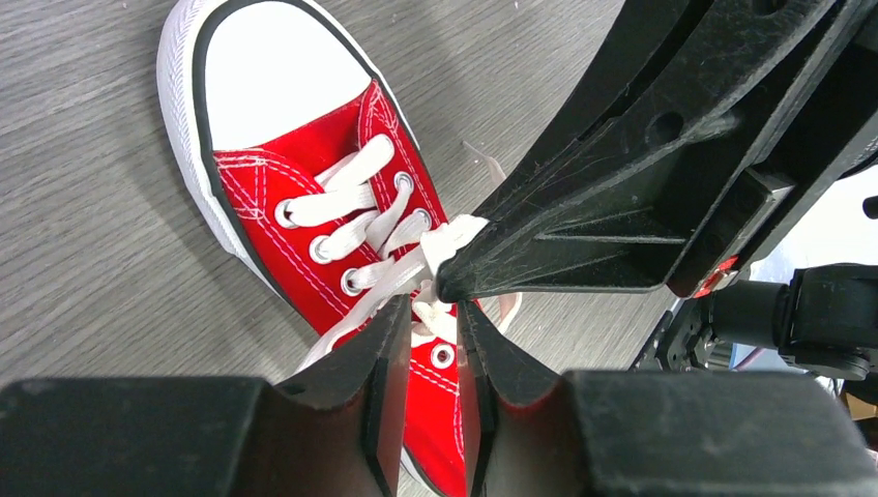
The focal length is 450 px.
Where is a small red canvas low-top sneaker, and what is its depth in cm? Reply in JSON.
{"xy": [309, 183], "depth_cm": 15.0}
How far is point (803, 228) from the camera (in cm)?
64.2
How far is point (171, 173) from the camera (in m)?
0.165
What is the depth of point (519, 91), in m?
0.277
